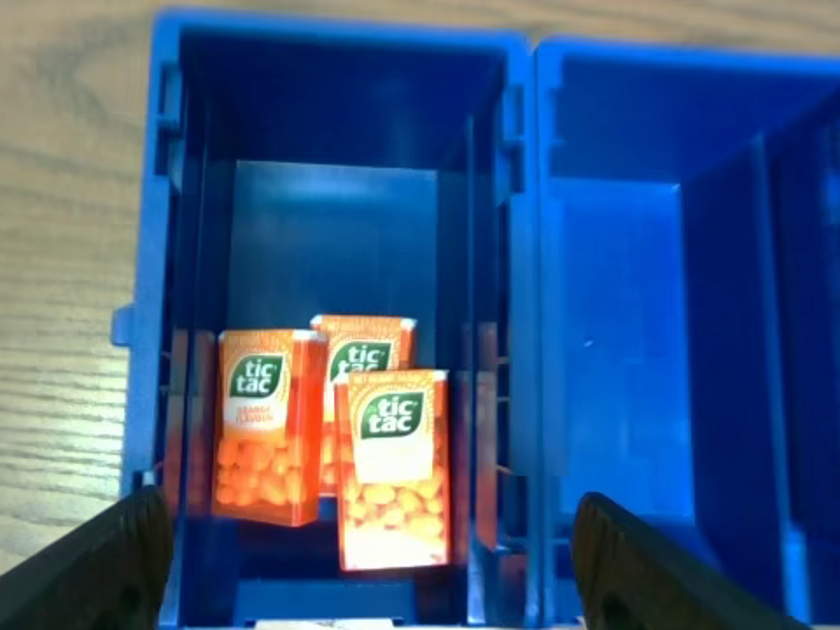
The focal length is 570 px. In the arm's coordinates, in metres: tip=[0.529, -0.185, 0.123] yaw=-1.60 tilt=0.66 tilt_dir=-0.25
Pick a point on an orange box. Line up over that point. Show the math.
Orange box: at (273, 359)
Going straight down, the gripper lands at: (330, 475)
Gap right in the image ≈ -0.020 m
Gap up in the image ≈ 0.035 m
Image right, in the arm's axes = (cos(yaw), sin(yaw)) = (cos(-1.60), sin(-1.60)) = (-0.029, -1.000)
Image up, in the arm's axes = (-sin(yaw), cos(yaw)) = (1.000, -0.029)
Move = gap right * image right + gap up * image up = -0.020 * (-0.029, -1.000) + 0.035 * (1.000, -0.029) = (0.036, 0.019) m
New position = tip + move = (0.529, -0.185) + (0.036, 0.019) = (0.565, -0.166) m
Distance to move = sqrt(0.036^2 + 0.019^2) = 0.041 m
Lined up before the move (within 0.02 m)? 0.041 >= 0.02, so no
